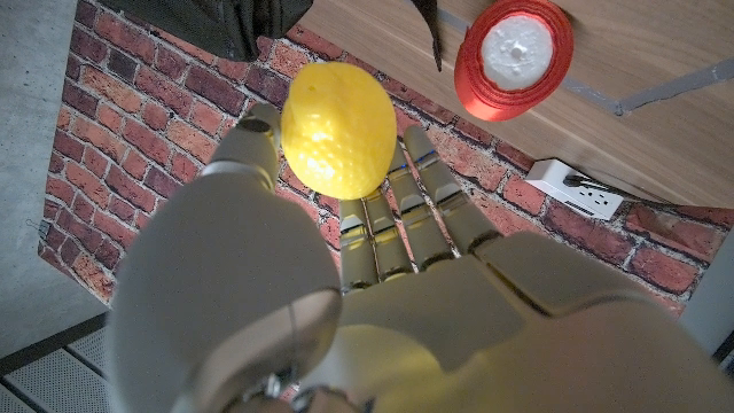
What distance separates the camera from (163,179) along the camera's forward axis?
694mm

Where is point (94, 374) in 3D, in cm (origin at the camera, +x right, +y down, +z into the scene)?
(-122.7, 68.3, 117.3)

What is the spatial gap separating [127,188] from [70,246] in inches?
11.63

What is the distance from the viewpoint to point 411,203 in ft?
0.419

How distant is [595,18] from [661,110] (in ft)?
0.412

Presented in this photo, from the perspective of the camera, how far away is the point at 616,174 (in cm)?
40.6

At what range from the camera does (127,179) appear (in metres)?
0.725

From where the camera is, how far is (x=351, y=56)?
574mm

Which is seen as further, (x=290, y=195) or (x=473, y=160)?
(x=290, y=195)

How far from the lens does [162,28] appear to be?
0.313 meters

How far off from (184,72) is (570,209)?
0.965 metres

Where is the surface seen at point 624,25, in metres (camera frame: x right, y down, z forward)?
(0.203, -0.133, 0.197)

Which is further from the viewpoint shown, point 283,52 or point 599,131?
point 283,52

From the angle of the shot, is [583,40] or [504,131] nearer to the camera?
[583,40]

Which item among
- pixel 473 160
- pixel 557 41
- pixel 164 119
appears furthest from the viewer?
pixel 164 119

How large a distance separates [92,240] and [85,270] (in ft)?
0.271

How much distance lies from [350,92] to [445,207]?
62 millimetres

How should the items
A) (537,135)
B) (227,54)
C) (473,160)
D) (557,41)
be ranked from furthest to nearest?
1. (473,160)
2. (537,135)
3. (227,54)
4. (557,41)

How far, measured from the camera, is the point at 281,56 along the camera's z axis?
0.604m

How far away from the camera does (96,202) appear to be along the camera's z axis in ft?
2.493

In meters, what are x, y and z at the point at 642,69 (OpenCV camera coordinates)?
(0.243, -0.114, 0.221)

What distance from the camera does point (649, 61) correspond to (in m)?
0.211

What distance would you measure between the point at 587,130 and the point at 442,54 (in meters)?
0.219
